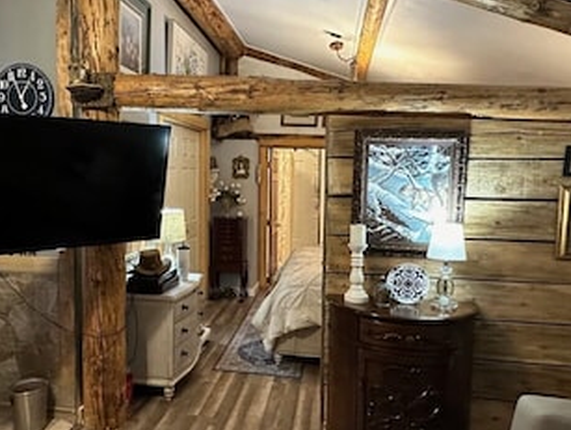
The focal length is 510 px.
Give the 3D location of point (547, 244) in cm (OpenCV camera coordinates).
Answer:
(134, 15, 277)

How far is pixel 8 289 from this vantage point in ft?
9.93

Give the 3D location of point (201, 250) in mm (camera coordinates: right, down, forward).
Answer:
(-1006, 409, 5989)

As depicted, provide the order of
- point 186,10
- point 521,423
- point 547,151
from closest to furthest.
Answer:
point 521,423 < point 547,151 < point 186,10

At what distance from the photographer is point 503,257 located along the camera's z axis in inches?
110

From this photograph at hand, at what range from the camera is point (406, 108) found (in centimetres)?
269

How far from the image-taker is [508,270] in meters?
2.80

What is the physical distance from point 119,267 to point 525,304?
7.48ft

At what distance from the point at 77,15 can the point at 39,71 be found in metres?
0.39

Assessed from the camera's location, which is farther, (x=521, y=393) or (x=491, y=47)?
(x=491, y=47)

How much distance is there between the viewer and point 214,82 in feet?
9.33

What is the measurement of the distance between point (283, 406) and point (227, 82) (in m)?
2.17

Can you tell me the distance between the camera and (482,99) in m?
2.66

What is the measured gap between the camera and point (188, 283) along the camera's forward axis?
3842 millimetres

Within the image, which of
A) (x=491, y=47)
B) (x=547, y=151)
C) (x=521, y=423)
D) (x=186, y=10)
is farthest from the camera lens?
(x=186, y=10)

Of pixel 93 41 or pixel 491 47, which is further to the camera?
pixel 491 47

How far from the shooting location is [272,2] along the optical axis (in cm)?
418

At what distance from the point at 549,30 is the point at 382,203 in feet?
4.18

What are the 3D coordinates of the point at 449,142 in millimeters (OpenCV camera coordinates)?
(832, -378, 2726)

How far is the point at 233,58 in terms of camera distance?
6739mm

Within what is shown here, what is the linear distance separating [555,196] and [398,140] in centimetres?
84

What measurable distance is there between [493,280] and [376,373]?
86 cm

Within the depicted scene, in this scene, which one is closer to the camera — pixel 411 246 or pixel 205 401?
pixel 411 246
